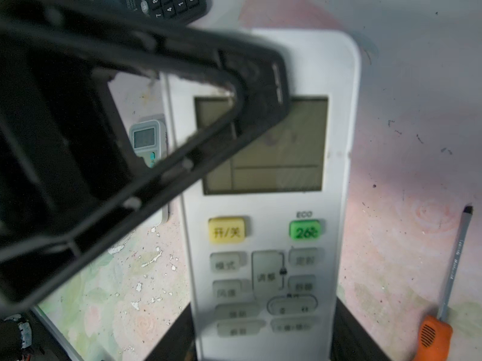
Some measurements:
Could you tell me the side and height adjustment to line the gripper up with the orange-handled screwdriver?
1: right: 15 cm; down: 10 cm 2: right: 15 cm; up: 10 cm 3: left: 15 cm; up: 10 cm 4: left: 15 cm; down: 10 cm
1

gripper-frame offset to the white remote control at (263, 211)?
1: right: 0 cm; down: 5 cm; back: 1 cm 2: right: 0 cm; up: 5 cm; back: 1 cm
2

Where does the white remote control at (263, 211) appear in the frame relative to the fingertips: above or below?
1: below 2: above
2

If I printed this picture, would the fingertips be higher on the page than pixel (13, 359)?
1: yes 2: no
1

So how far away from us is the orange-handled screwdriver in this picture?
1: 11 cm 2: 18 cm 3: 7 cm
2

